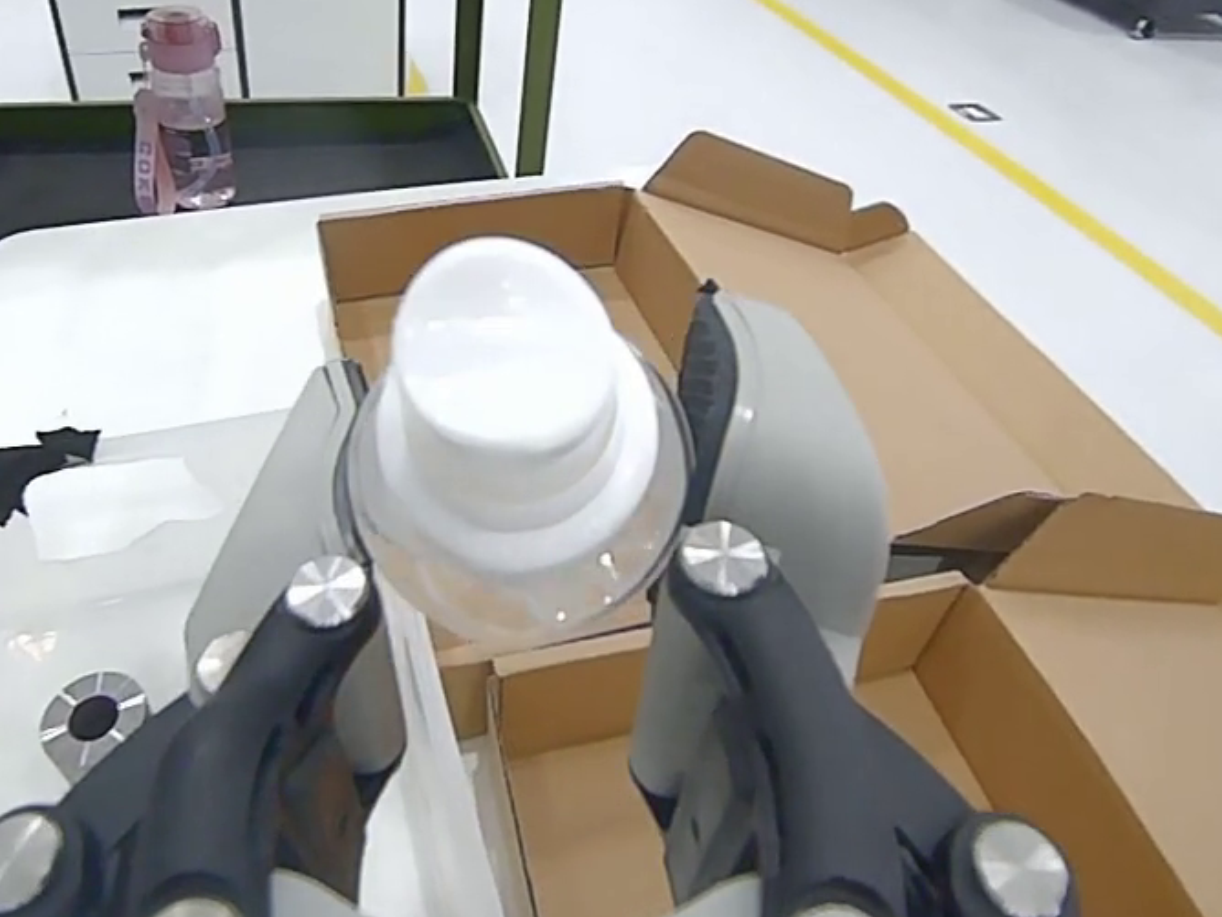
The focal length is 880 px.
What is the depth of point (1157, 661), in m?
0.380
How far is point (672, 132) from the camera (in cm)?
215.3
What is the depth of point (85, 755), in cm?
31.5
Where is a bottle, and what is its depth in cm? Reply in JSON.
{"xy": [183, 163], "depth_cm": 97.1}
